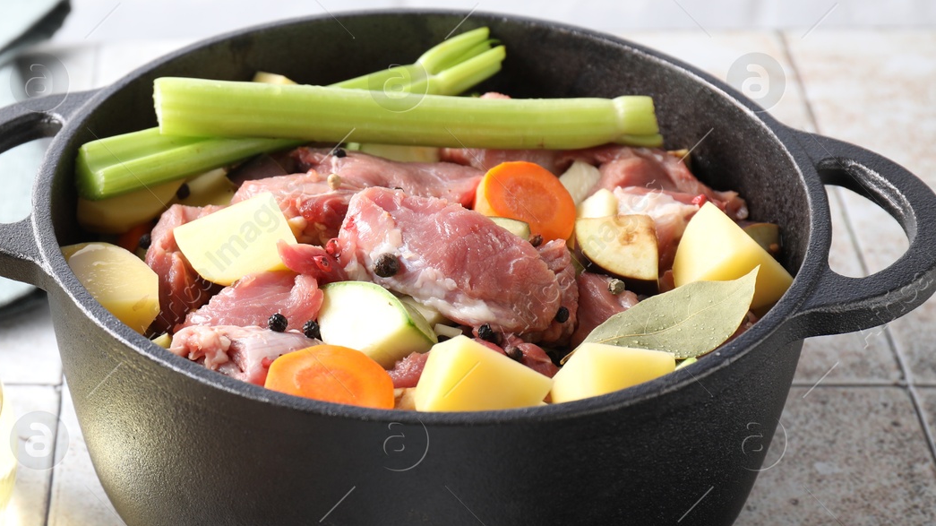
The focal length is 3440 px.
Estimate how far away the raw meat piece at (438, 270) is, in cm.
101.7
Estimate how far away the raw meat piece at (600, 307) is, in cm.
103.6
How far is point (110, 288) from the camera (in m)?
1.045
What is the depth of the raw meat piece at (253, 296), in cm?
102.1
